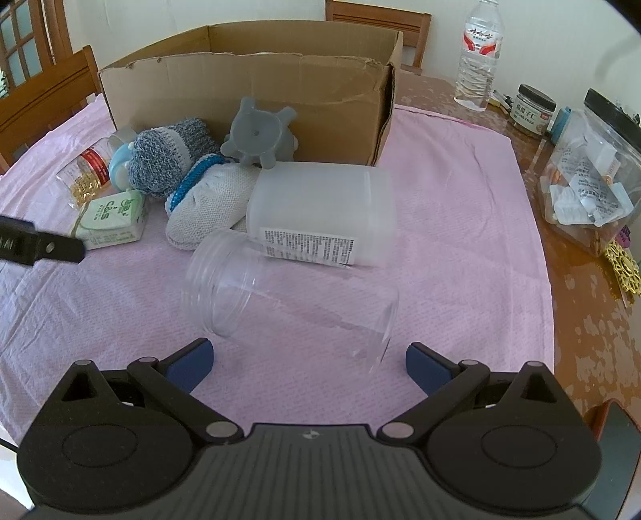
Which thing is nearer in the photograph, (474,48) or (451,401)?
(451,401)

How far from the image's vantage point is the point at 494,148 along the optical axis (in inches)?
11.62

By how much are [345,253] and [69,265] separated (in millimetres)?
211

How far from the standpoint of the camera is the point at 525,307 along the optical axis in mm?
168

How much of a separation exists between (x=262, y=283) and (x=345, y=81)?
0.141m

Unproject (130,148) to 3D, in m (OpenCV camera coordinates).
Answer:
(-0.150, -0.104, 0.194)

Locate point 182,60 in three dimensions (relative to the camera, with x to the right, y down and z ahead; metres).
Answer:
(-0.102, -0.168, 0.171)

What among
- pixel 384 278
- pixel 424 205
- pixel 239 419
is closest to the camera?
pixel 239 419

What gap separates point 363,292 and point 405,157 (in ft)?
0.537

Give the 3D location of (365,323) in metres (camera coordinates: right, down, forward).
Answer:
(0.028, 0.026, 0.161)

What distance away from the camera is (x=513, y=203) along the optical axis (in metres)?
0.234

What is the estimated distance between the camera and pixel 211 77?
0.593ft

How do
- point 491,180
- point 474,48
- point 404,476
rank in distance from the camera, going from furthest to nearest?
1. point 474,48
2. point 491,180
3. point 404,476

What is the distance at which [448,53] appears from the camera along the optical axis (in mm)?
787

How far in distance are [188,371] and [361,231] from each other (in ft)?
0.356

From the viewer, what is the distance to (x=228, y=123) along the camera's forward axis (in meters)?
0.216

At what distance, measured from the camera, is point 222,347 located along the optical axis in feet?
0.492

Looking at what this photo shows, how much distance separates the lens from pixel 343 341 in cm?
15.4

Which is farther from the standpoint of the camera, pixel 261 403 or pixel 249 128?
pixel 249 128

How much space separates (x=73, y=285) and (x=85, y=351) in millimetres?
60

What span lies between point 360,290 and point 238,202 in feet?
0.297

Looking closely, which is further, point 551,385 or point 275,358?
point 275,358

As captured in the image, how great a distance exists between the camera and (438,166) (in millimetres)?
256
